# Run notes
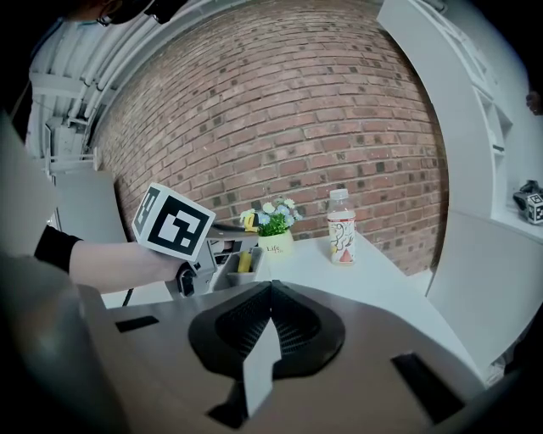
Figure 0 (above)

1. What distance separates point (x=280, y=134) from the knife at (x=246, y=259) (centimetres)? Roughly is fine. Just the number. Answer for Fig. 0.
46
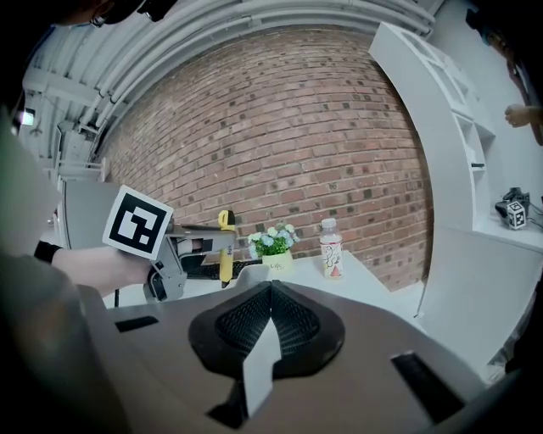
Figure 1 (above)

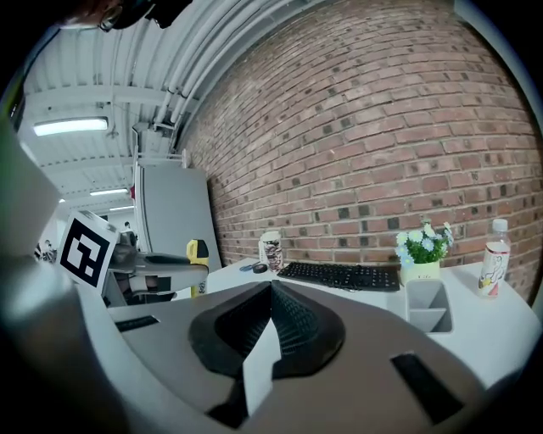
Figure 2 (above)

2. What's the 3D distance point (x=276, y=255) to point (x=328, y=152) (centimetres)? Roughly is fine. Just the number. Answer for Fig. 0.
42
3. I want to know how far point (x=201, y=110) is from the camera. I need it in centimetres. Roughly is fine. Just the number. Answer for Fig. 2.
112
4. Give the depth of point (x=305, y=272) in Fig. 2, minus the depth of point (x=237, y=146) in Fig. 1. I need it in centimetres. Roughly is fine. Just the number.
-10
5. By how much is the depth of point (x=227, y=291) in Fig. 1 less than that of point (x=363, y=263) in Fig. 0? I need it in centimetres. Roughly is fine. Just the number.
18
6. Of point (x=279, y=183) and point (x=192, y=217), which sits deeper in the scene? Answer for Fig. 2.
point (x=192, y=217)
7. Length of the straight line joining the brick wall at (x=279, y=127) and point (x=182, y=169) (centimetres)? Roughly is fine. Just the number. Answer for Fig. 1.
59
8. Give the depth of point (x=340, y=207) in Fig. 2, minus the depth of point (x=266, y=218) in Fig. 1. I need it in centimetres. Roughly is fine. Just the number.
-13
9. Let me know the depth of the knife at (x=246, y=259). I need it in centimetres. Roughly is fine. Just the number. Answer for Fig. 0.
26
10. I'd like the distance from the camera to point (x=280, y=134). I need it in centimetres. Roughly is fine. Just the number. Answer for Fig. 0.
44
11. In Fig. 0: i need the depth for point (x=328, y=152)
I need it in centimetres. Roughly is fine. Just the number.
43
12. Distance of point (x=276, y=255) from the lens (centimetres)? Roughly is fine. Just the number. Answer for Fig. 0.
40
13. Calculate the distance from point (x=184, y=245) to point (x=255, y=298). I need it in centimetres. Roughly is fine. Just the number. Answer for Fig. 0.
10
